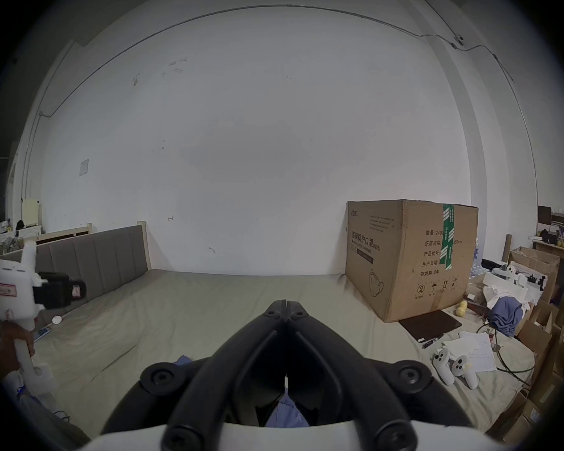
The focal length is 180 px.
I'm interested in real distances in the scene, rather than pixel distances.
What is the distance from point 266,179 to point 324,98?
0.727 meters

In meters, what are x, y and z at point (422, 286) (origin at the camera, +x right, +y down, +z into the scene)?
(0.568, 0.248, 0.554)

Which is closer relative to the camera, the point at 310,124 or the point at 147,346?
the point at 147,346

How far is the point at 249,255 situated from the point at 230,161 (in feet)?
2.105

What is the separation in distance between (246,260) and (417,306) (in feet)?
3.349

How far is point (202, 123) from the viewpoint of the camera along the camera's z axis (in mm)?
1081

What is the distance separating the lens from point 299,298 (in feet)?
2.758

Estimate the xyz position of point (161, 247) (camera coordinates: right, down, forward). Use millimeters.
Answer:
(-927, 166, 1177)

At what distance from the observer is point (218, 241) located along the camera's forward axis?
1.168 meters

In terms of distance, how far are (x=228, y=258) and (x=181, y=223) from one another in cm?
42.4

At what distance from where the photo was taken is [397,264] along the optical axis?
0.558m

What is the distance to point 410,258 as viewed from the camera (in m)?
0.545

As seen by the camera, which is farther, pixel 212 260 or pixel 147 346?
pixel 212 260

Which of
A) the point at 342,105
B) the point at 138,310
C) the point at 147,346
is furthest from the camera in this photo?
the point at 342,105

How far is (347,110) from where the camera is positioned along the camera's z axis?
1.048m

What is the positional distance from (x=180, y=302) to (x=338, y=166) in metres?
1.208

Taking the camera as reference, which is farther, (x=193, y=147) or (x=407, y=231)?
(x=193, y=147)

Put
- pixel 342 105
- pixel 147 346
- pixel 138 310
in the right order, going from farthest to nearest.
pixel 342 105 > pixel 138 310 > pixel 147 346

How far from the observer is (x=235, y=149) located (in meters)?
1.101

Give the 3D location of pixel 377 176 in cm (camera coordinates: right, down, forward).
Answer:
(65.9, -34.2, 109.6)

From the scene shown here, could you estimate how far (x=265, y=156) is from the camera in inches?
43.48

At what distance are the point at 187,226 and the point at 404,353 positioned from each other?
137.4 centimetres

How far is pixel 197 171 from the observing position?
112.0cm
